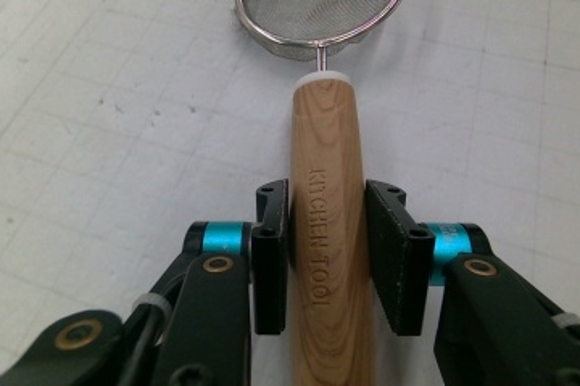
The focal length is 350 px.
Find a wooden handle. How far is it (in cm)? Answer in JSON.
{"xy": [332, 333], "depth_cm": 7.9}
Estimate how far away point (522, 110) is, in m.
0.131
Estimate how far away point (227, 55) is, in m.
0.149
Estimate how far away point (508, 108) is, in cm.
13.2
